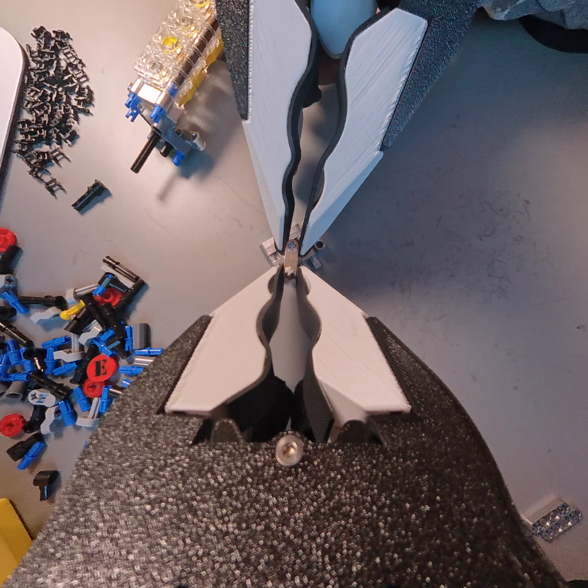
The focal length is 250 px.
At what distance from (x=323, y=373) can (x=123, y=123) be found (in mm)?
216

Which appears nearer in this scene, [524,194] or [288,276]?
[288,276]

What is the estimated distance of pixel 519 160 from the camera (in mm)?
189

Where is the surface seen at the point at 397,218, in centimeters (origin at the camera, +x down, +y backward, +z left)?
(-5.5, -18.0, -7.6)

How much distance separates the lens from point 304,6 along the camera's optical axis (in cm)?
8.9

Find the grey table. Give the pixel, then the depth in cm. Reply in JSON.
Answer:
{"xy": [461, 254], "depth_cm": 18.0}

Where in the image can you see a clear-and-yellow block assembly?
(171, 73)

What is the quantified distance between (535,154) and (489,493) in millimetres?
252

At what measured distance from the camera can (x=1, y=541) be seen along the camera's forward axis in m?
0.12

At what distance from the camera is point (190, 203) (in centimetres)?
17.1

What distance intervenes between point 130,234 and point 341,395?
17.3 cm

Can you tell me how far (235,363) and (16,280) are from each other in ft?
0.60

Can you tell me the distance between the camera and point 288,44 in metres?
0.09

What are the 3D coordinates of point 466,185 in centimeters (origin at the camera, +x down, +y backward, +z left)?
(-8.1, -18.5, -12.9)

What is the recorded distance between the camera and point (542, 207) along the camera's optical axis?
0.613 feet

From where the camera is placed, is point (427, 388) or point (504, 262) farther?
point (504, 262)

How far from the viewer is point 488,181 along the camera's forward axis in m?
0.19

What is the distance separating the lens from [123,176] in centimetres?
16.9

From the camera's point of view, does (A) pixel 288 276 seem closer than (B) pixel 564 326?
Yes
